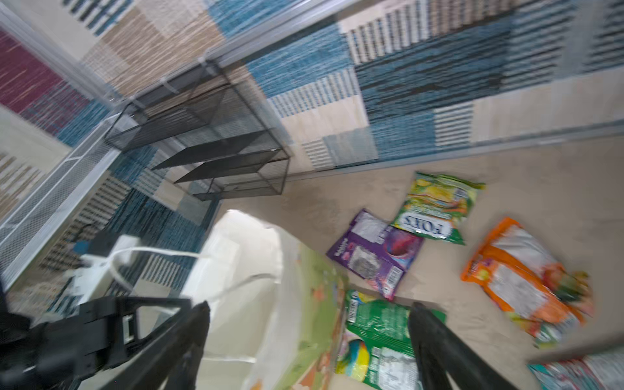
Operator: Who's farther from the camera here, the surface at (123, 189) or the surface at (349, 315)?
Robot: The surface at (123, 189) lies farther out.
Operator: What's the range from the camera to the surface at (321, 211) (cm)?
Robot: Roughly 59.9 centimetres.
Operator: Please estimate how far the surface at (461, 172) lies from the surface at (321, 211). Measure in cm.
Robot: It's about 33.7 centimetres.
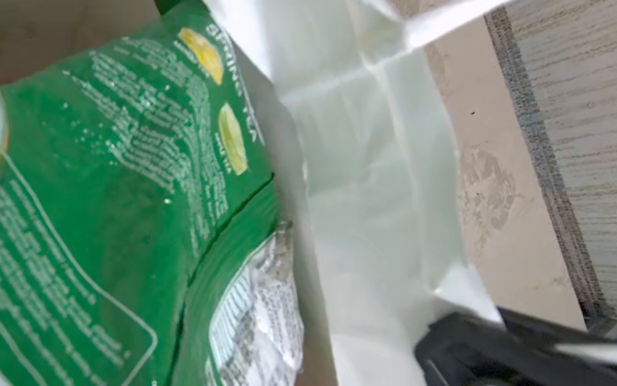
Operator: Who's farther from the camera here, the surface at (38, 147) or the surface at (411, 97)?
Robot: The surface at (411, 97) lies farther out.
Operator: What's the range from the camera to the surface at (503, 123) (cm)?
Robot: Roughly 57.7 centimetres.
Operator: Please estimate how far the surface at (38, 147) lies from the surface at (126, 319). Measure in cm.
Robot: It's about 3.1 centimetres.
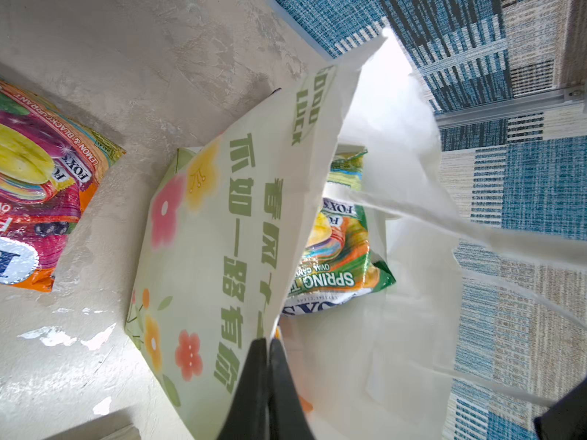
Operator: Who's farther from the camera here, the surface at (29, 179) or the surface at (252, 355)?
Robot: The surface at (29, 179) lies farther out.
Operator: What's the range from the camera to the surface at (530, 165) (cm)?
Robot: Roughly 65.7 centimetres.
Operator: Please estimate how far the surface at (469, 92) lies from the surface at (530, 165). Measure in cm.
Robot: It's about 21.8 centimetres.
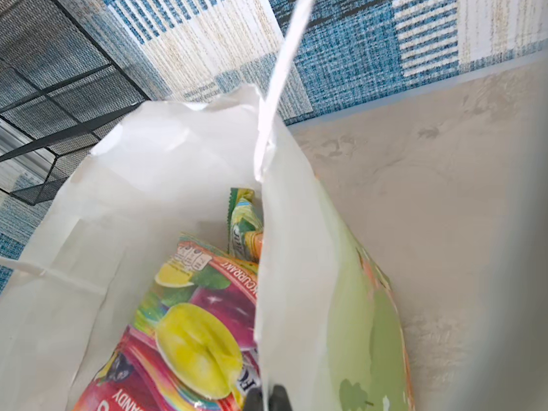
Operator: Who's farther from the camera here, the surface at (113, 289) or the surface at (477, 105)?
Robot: The surface at (477, 105) lies farther out.
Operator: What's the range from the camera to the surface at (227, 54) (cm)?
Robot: Roughly 50.4 centimetres.
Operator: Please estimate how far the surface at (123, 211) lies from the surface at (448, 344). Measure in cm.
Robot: It's about 28.5 centimetres.
